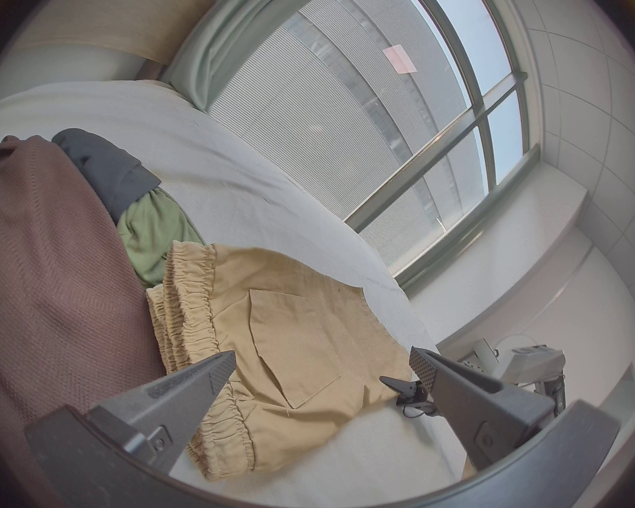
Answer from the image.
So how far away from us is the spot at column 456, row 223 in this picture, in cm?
Approx. 176.1 centimeters

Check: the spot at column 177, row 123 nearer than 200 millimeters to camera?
No

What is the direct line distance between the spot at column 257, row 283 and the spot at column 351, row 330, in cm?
Approx. 24.1 centimeters

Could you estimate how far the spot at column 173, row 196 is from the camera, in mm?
Approx. 220 millimeters

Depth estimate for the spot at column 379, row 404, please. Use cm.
Approx. 24.9 centimeters

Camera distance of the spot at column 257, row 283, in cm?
Approx. 18.6 centimeters

